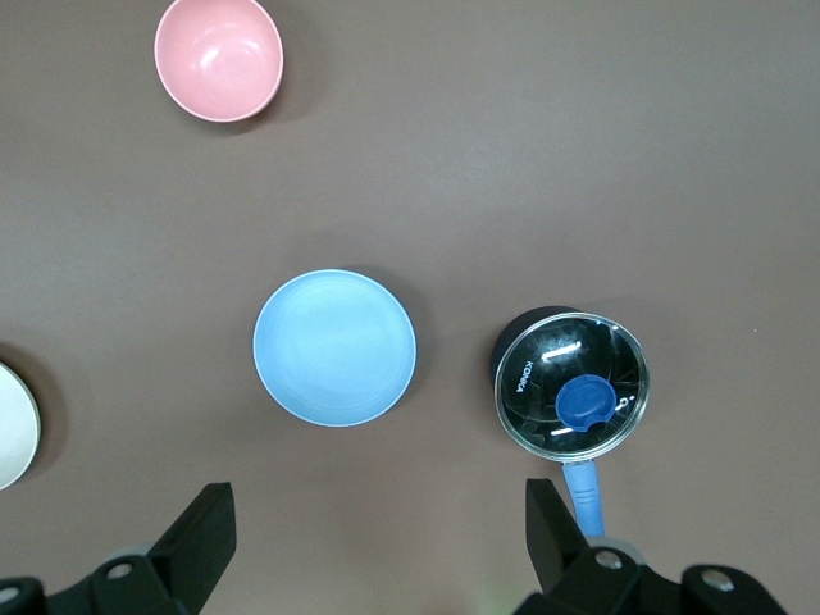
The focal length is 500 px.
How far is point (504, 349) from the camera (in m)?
0.56
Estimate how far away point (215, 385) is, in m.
0.63
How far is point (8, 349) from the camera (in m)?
0.63
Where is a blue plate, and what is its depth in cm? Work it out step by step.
Location: (335, 347)
Endpoints: (277, 290), (393, 406)
Size in pixels = √((393 − 277)² + (406 − 290)²) = 164 px
Actual size ≈ 19.7 cm
Distance from the camera = focal length × actual size / size in pixels = 500 × 19.7 / 164 = 60.1 cm
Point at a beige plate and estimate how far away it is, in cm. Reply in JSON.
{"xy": [12, 429], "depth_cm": 61.4}
